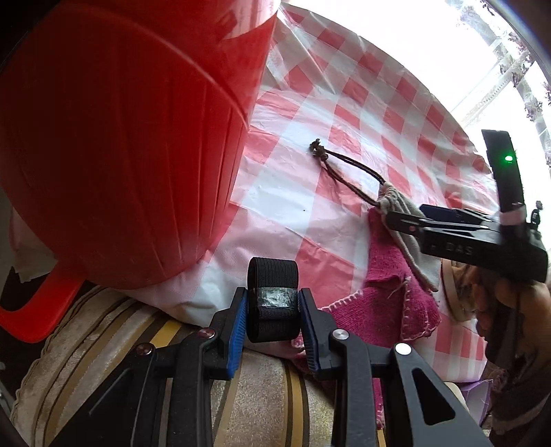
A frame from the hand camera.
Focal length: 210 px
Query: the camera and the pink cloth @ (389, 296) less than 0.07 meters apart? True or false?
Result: False
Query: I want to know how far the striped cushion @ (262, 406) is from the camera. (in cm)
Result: Looks like 8.2 centimeters.
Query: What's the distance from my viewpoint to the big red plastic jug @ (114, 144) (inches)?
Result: Looks like 1.3 inches.
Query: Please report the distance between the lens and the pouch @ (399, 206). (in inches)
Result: About 7.5 inches.
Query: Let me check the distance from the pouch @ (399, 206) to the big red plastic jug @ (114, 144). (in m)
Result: 0.229 meters or so.
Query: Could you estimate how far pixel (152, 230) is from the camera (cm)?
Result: Maybe 6.5 centimeters.
